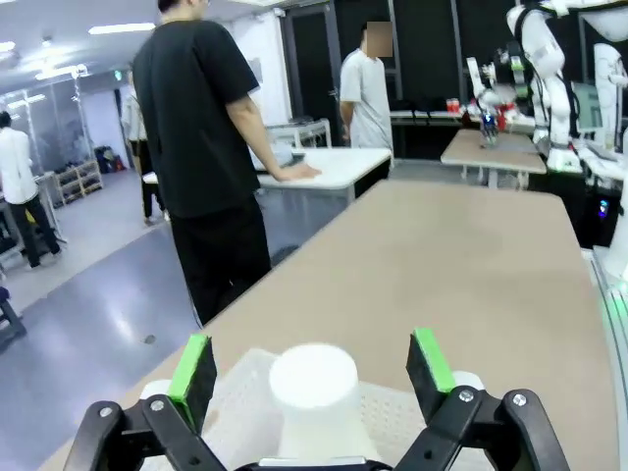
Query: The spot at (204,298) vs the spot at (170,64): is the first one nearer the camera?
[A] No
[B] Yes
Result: [A] No
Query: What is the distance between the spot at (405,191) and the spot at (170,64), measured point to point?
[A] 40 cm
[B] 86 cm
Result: [B] 86 cm
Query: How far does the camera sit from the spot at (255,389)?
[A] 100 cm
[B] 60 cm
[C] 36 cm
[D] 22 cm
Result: [C] 36 cm
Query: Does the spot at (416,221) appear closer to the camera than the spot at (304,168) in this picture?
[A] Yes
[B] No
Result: [A] Yes
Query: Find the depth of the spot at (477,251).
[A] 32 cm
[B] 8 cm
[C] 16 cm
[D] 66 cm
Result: [D] 66 cm
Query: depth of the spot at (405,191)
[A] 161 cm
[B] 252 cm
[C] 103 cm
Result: [C] 103 cm
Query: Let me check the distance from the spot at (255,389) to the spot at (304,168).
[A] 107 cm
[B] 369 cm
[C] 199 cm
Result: [A] 107 cm
